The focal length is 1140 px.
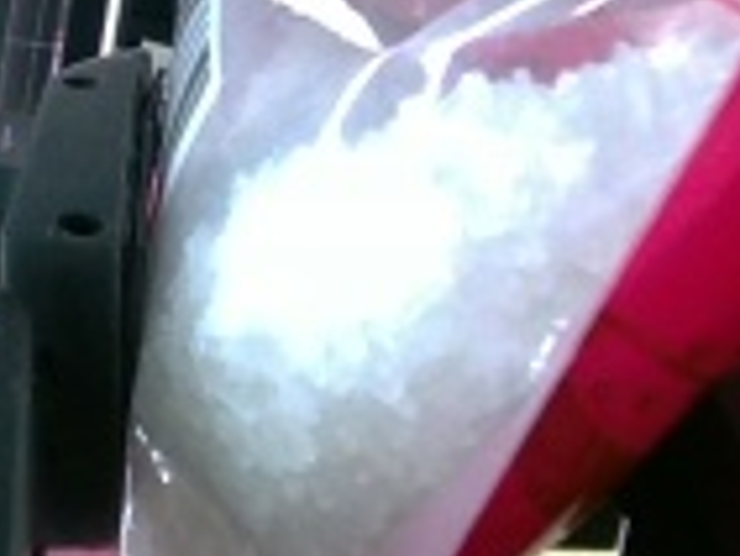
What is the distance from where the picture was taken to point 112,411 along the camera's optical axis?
3.28 inches

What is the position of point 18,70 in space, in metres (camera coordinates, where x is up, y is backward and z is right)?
(0.313, -1.659, -0.534)

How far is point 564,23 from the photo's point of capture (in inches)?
2.61

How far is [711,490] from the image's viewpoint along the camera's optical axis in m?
0.07

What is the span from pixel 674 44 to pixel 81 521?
53 millimetres

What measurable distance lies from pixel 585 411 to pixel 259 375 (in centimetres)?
2.1

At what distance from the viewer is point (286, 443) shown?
7.6 cm

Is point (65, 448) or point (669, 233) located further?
point (65, 448)

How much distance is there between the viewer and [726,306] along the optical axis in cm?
6.5

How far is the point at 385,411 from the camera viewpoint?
72 mm

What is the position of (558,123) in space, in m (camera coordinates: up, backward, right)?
(0.009, -0.066, 0.010)

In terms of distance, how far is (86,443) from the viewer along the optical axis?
0.08m

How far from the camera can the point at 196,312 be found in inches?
3.11

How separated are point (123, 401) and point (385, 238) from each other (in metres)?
0.03

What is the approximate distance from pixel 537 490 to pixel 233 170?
29mm

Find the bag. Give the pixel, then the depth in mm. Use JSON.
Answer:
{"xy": [569, 123], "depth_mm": 65}
